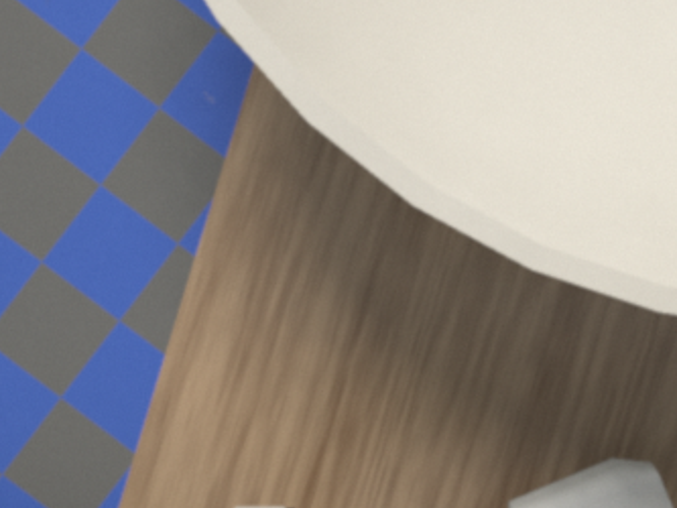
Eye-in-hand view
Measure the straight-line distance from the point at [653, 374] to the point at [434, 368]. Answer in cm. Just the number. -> 4.1
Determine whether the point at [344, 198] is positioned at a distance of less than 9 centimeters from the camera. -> No.
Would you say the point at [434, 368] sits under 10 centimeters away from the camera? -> No.
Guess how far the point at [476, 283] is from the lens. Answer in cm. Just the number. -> 15.3
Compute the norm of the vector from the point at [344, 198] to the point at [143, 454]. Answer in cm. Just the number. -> 6.1
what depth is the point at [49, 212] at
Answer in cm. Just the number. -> 16.1
